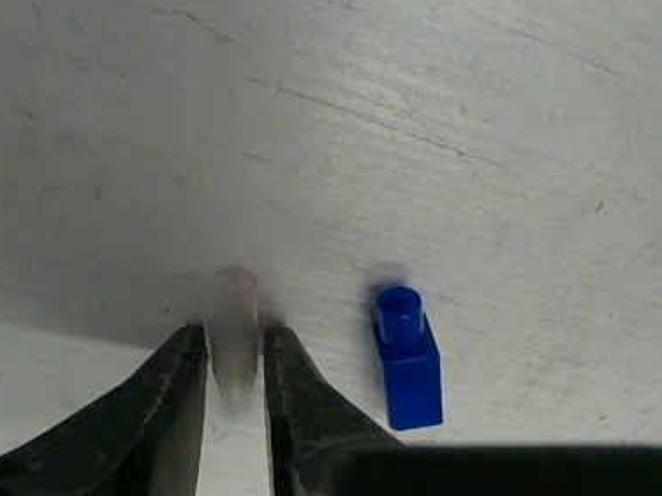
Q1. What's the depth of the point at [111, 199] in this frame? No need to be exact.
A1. Its depth is about 12 centimetres.

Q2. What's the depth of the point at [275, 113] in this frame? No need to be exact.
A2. Its depth is about 12 centimetres.

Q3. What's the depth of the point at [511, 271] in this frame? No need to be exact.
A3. Its depth is about 15 centimetres.

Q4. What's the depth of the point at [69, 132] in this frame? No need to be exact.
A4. Its depth is about 11 centimetres.

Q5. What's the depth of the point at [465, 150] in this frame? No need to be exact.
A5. Its depth is about 13 centimetres.

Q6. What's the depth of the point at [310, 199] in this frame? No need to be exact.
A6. Its depth is about 13 centimetres.

